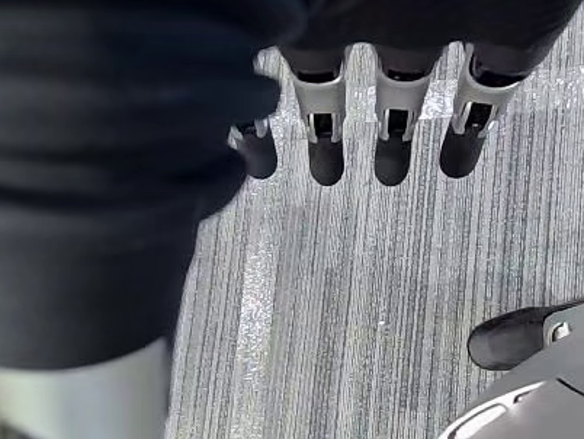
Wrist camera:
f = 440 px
Give the depth of point (499,163) relative to the camera. Answer: 56.8 cm.
Order point (44,125) and point (326,310) by distance to the camera: which is closest? Answer: Point (44,125).
Depth-wise, point (66,337) or point (491,298): which comes first? Answer: Point (66,337).
Which is the far one, point (199,189) or point (523,201)? Answer: Point (523,201).
